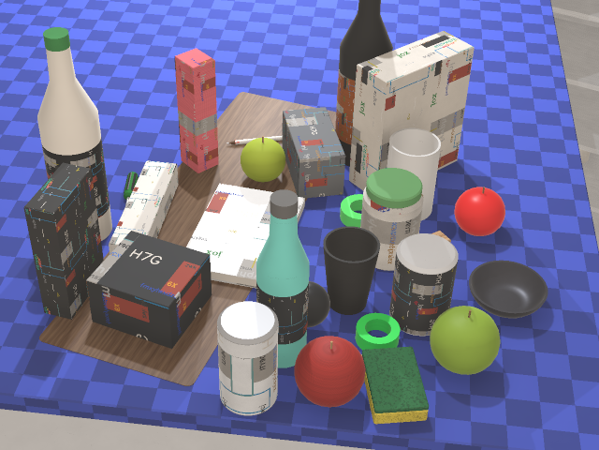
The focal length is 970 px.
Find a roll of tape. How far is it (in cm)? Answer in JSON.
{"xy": [377, 324], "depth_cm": 120.3}
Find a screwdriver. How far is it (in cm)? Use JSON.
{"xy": [130, 185], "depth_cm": 140.6}
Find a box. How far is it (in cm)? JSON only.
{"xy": [409, 100], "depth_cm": 134.3}
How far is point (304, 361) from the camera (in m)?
1.079
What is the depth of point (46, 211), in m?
1.105
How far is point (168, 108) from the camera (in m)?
1.599
